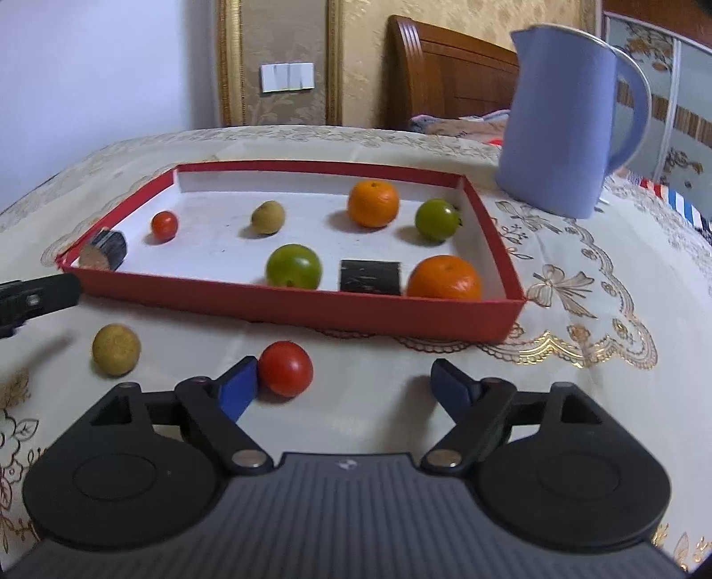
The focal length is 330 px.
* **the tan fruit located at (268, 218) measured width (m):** 0.029
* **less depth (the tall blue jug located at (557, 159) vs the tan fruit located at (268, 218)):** tan fruit
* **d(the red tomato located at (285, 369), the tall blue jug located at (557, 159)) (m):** 0.365
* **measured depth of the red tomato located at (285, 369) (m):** 0.136
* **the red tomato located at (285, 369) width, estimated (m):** 0.025
